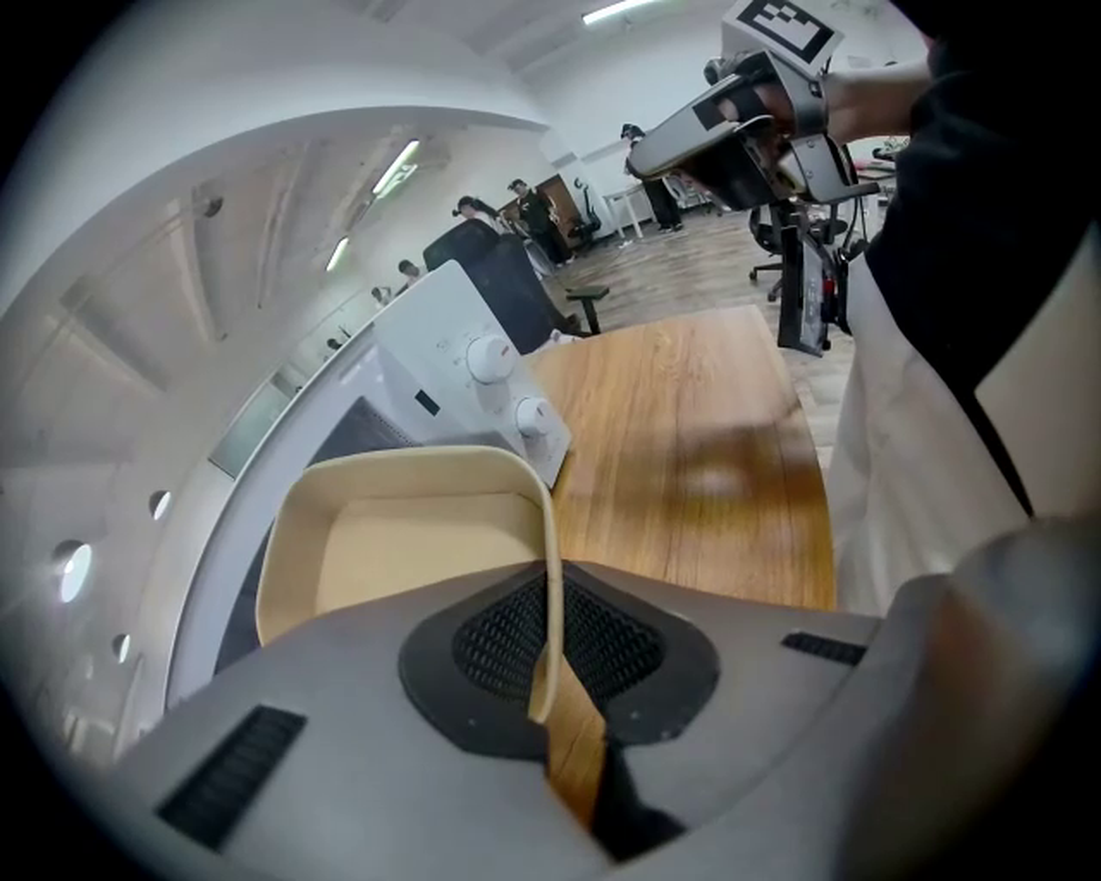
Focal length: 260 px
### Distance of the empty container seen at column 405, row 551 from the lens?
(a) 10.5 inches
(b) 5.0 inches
(b)

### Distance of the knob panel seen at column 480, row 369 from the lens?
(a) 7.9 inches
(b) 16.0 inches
(a)

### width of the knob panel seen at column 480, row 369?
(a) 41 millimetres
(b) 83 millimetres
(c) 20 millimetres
(a)

